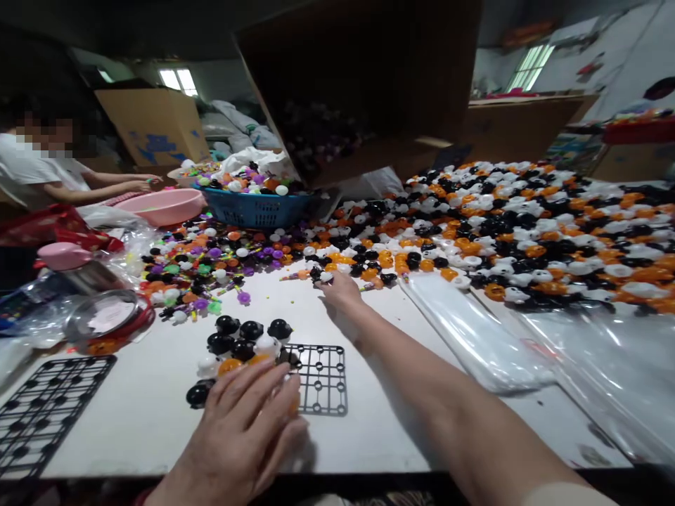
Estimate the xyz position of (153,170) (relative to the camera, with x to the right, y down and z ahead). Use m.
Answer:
(-1.473, -0.890, 1.610)

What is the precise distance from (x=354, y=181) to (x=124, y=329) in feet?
2.926

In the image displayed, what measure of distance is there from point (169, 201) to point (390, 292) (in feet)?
3.117

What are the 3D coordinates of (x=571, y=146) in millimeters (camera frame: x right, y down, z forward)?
(1841, -1130, 2059)

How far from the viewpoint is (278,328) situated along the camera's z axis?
34.6 centimetres

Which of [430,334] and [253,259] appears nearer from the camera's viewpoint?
[430,334]

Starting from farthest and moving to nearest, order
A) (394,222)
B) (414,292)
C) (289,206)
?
(394,222), (289,206), (414,292)

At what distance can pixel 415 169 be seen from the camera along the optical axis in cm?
108.8

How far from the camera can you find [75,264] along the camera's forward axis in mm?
397

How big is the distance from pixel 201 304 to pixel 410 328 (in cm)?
46.6

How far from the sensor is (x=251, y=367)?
0.760 feet

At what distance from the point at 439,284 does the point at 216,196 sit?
2.220 feet

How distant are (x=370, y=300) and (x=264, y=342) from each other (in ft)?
1.031

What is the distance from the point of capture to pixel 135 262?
59.6 cm

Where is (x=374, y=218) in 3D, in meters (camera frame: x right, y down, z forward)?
(0.121, -0.157, 0.779)

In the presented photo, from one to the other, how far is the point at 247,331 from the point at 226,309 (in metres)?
0.213

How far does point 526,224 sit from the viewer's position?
2.423 ft

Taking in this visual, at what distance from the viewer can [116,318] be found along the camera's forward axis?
435mm

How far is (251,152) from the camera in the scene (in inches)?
48.01

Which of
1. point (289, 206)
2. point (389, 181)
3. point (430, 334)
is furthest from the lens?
point (389, 181)

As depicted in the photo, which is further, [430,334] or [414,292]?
[414,292]

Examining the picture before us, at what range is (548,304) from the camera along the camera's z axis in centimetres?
53.2
